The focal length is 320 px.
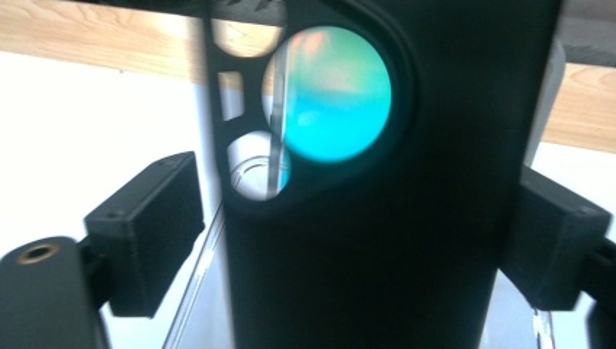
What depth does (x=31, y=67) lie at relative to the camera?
261mm

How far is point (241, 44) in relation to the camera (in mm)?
290

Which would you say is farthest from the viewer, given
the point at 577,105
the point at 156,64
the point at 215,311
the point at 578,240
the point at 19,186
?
the point at 156,64

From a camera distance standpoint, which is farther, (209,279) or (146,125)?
(146,125)

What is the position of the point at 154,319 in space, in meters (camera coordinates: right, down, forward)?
(-0.077, 0.073, 0.157)

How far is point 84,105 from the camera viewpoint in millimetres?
235

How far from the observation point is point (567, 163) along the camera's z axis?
7.40 inches

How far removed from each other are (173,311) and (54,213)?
10.4 centimetres

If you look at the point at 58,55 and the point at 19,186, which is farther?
the point at 58,55

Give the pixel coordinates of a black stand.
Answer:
(377, 218)

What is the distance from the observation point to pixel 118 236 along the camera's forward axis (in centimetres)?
6.5

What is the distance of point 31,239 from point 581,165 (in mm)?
328

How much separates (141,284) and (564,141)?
27.0 cm

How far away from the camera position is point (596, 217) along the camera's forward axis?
0.064 metres

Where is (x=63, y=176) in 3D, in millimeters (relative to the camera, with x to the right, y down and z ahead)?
(-159, 2, 205)

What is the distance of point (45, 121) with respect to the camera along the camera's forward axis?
230 mm

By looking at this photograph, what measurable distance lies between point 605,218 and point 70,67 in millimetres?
335

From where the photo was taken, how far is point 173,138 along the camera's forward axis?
0.213 m
